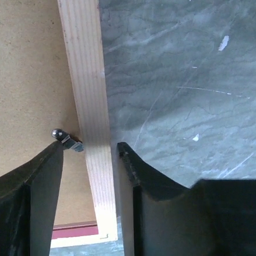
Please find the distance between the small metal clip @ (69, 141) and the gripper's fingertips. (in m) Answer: 0.012
